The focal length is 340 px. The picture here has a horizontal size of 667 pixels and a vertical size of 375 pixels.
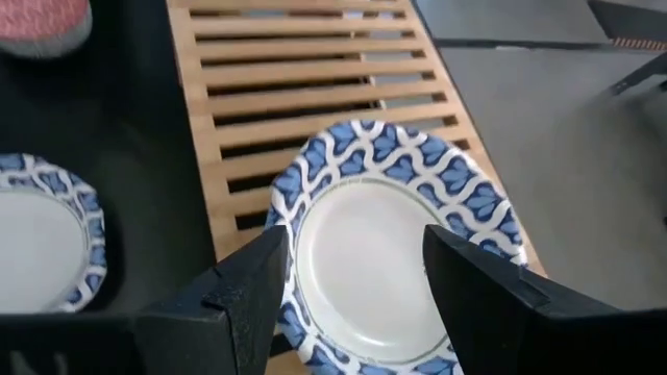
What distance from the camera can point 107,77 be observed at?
0.425 meters

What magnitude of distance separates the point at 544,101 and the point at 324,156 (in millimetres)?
2254

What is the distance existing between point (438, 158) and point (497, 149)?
168.8cm

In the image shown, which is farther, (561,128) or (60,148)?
(561,128)

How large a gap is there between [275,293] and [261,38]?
276 millimetres

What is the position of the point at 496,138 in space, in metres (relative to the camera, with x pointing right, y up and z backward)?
(0.857, 0.256, -1.776)

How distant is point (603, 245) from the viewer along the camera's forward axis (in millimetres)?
1691

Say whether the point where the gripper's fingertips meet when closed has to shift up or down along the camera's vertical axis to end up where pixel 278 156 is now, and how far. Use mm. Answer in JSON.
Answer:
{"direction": "up", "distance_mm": 41}

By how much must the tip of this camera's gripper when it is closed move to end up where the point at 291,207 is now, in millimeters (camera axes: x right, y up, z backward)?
(-35, 6, -91)

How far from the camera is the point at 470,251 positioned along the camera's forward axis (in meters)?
0.085

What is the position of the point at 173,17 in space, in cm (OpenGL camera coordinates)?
(-13.3, 14.1, -28.0)

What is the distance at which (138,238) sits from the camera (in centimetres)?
36.2

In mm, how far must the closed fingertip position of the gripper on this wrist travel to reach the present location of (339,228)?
132

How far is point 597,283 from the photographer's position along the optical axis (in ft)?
5.187

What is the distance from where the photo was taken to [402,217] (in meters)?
0.263

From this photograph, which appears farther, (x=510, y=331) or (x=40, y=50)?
(x=40, y=50)

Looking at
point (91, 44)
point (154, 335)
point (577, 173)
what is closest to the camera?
point (154, 335)

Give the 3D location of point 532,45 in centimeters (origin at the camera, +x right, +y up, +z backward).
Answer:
(129.7, 92.2, -219.5)

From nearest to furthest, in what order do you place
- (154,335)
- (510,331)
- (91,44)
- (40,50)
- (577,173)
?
(154,335) < (510,331) < (40,50) < (91,44) < (577,173)

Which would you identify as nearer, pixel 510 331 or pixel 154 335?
pixel 154 335

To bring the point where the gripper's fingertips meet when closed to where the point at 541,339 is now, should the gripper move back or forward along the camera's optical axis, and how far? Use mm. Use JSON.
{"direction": "back", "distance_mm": 53}

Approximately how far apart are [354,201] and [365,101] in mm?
103

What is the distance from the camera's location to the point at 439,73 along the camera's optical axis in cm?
34.3

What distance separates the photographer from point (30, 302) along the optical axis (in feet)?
1.027

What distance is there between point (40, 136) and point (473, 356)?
1.553 feet

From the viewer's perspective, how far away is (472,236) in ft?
0.826

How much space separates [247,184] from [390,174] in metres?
0.108
